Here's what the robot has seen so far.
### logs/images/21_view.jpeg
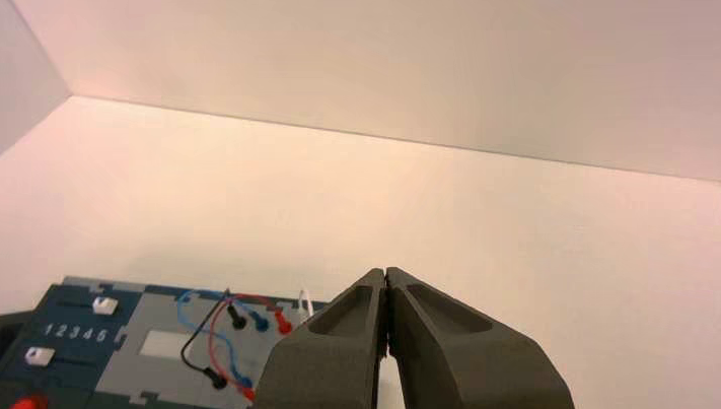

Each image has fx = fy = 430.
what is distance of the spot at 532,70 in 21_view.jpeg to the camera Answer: 54.2 centimetres.
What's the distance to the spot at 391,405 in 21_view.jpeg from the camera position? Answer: 41.6 centimetres.
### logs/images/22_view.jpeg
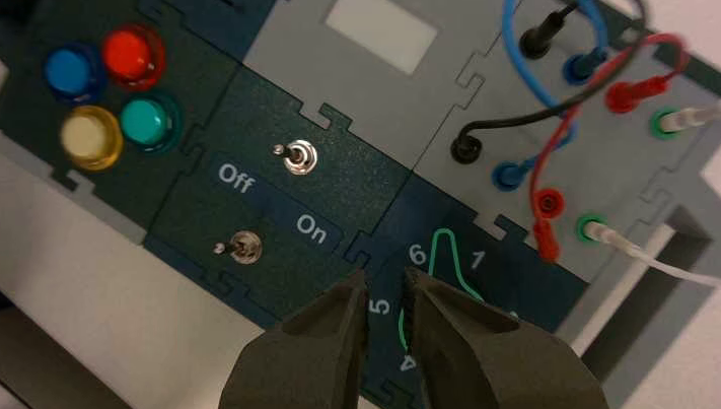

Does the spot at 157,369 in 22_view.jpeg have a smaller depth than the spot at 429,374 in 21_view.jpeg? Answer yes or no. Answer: No.
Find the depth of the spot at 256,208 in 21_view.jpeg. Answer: 61.4 centimetres.
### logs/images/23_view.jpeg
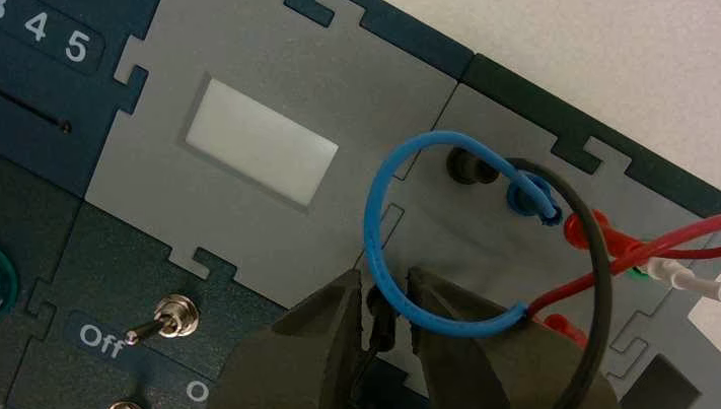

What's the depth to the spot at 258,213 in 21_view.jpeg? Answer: 60.8 centimetres.
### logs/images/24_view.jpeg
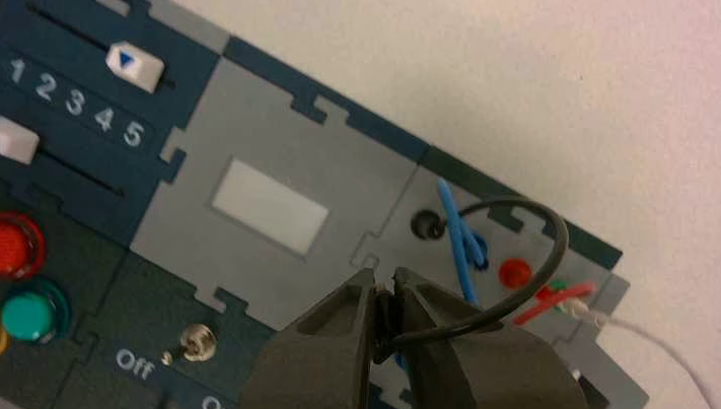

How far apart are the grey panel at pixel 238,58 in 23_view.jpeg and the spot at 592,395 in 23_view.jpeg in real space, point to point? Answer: 13.4 centimetres.
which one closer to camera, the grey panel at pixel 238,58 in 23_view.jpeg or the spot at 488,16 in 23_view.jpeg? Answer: The grey panel at pixel 238,58 in 23_view.jpeg.
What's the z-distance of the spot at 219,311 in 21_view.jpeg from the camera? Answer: 41.9 centimetres.
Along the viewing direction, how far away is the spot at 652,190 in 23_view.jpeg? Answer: 14.0 centimetres.
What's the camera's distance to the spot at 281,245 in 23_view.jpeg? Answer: 15.4 centimetres.
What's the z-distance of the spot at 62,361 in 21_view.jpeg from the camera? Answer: 39.8 centimetres.
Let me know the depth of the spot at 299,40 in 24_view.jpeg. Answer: 19.0 centimetres.
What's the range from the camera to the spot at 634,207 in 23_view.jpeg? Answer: 14.2 centimetres.
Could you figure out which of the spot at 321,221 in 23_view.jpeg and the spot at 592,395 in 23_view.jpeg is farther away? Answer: The spot at 321,221 in 23_view.jpeg.
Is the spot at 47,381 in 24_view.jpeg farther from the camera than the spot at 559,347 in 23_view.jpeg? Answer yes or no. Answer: Yes.
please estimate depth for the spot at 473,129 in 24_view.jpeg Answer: 19.0 centimetres.
